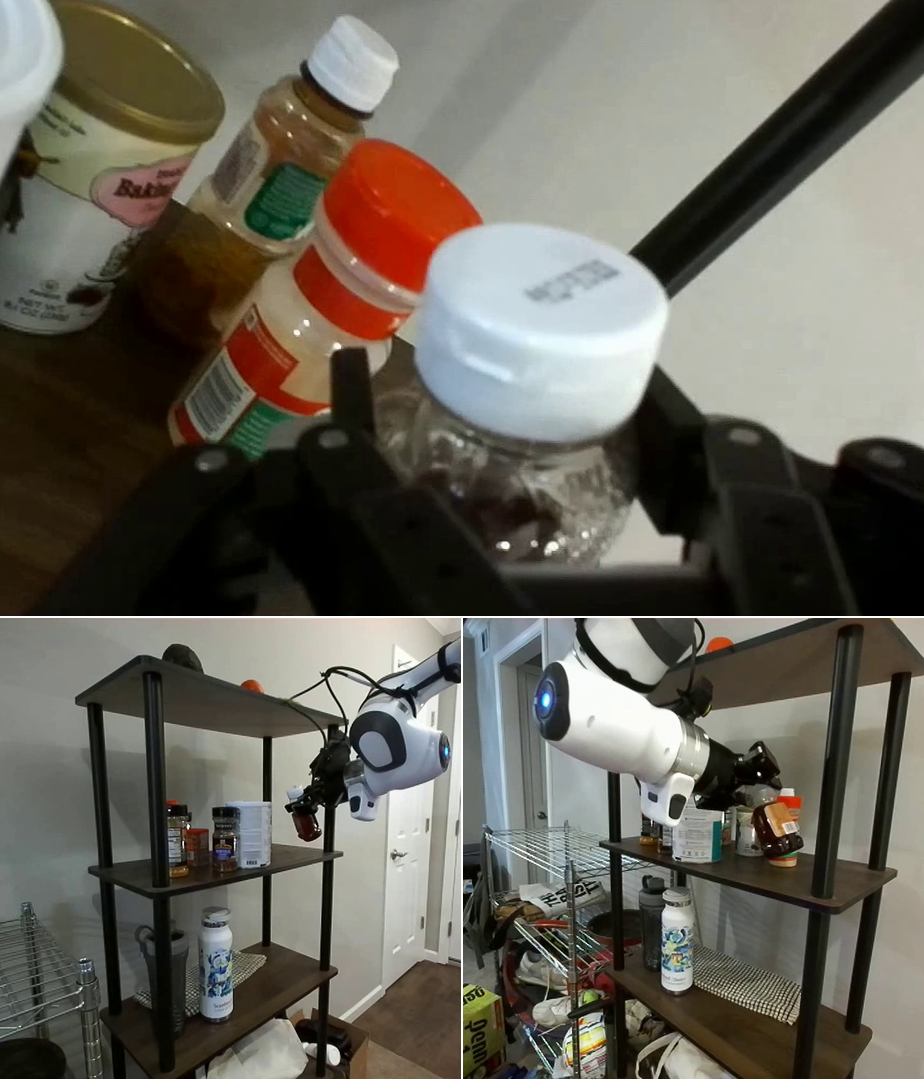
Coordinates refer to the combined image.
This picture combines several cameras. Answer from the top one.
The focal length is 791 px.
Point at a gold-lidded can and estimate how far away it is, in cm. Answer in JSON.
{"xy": [88, 170], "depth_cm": 24.8}
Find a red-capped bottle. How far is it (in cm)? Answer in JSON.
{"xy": [302, 334], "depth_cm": 25.1}
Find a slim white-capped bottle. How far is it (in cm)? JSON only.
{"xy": [280, 170], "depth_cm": 28.7}
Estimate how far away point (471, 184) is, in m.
0.510
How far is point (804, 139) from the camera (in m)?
0.320
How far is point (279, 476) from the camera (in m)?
0.124
